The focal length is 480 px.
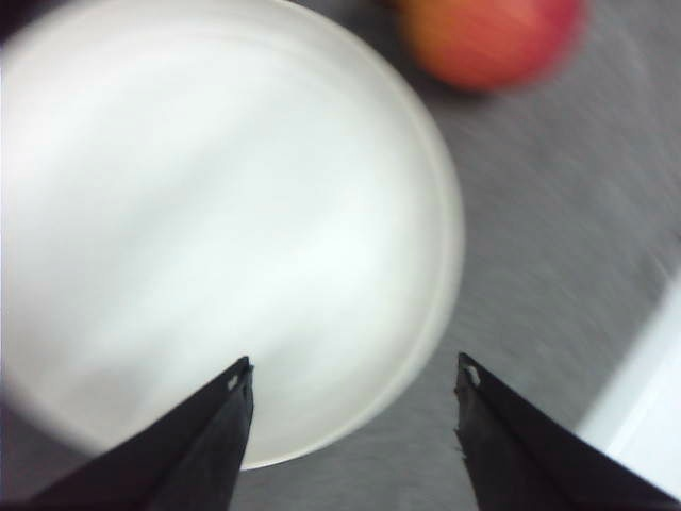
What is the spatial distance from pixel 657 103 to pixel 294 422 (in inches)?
9.69

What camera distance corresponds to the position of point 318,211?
0.749 ft

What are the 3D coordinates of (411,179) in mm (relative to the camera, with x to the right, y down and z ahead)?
(28, -37, 236)

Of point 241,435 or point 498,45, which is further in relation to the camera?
point 498,45

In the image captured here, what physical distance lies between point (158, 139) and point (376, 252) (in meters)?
0.115

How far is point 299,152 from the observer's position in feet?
0.762

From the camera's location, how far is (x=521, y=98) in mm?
249

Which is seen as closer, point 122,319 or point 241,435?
point 241,435

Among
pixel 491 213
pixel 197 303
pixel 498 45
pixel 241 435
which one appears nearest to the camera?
pixel 241 435

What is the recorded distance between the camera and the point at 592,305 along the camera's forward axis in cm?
23.7

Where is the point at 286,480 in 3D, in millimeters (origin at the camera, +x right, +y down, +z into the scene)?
(-29, 97, 208)

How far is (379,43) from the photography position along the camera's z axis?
0.243 meters

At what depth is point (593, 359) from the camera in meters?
0.232

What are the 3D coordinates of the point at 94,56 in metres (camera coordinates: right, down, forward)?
(-0.118, -0.090, 0.221)

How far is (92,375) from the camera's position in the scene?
204 mm

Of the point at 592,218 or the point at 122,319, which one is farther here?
the point at 592,218

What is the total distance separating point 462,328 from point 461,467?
0.062 metres

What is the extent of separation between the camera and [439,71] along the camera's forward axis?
0.210 m

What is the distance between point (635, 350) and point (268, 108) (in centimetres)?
21.3

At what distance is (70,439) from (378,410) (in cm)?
13.1

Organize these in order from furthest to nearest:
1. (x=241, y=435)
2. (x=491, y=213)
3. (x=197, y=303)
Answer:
1. (x=491, y=213)
2. (x=197, y=303)
3. (x=241, y=435)

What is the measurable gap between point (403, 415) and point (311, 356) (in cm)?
5.0

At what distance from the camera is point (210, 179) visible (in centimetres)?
22.6
